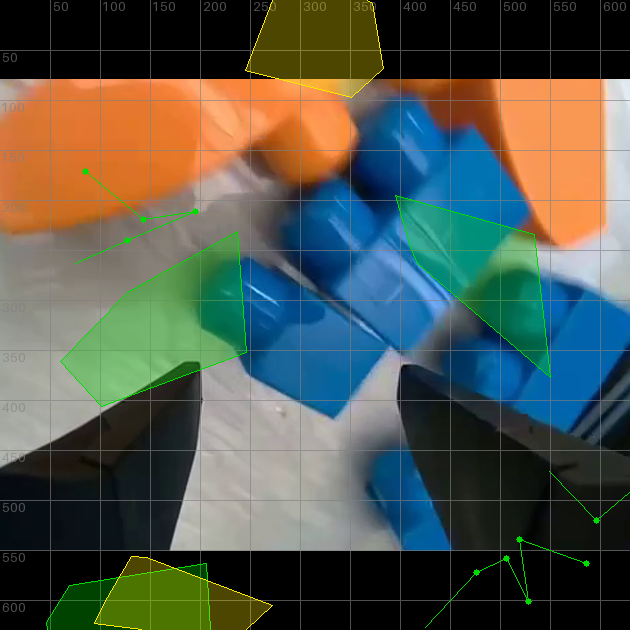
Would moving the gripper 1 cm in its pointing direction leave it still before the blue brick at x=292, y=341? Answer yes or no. yes
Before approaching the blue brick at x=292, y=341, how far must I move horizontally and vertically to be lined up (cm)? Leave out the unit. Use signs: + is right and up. [-0.2, +0.1]
